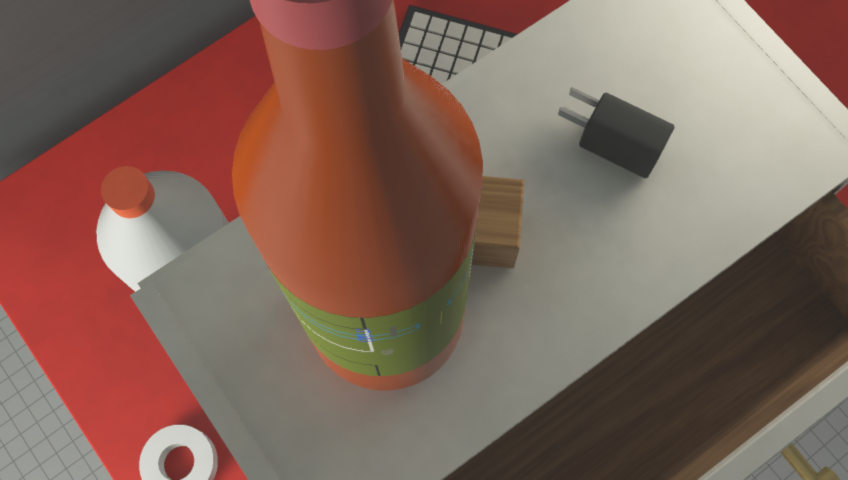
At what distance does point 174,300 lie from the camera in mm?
467

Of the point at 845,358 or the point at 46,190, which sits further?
the point at 46,190

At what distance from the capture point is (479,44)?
0.97 meters

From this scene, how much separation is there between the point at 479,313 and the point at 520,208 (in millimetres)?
57

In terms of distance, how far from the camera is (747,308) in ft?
1.86

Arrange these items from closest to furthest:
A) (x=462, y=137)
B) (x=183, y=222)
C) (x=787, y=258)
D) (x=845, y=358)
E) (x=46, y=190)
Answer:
(x=462, y=137)
(x=845, y=358)
(x=787, y=258)
(x=183, y=222)
(x=46, y=190)

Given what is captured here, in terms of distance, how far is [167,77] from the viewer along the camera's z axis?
0.98 m

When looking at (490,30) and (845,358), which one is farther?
(490,30)

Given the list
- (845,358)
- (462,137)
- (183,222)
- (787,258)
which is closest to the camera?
(462,137)

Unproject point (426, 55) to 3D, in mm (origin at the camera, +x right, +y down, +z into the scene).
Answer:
(3, -187, 963)

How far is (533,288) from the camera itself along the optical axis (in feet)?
1.53

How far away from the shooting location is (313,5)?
17.4 centimetres

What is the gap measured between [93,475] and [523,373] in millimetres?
1423

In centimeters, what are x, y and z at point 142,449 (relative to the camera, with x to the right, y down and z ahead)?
(-25.5, 19.0, 86.0)

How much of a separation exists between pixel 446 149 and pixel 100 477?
159.3 cm

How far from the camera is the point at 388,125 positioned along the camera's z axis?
234 millimetres

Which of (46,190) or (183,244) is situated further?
(46,190)

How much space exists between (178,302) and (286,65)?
0.945 ft

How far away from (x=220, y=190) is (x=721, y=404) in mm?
557

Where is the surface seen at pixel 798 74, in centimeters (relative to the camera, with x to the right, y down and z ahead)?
(19.8, -8.7, 50.2)

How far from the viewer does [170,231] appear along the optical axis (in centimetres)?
64.0

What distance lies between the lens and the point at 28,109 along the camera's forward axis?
97.0cm

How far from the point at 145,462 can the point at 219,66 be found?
1.320 feet
